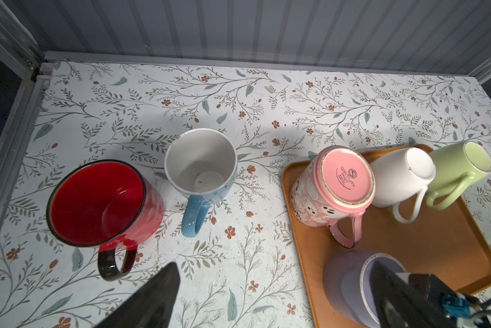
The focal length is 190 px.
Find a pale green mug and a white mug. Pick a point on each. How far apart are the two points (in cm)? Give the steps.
Pale green mug: pixel (463, 161), depth ≈ 31.9 cm
White mug: pixel (404, 170), depth ≈ 28.9 cm
Difference across the image ≈ 12.0 cm
Depth difference = 31.9 − 28.9 = 3.0 cm
Distance = √(difference across the image² + depth difference²) = √(12.0² + 3.0²) = 12.4 cm
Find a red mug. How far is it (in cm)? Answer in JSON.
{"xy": [105, 204], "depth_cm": 26.7}
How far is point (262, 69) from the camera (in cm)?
44.5
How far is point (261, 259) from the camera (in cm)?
29.2
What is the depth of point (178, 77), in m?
0.39
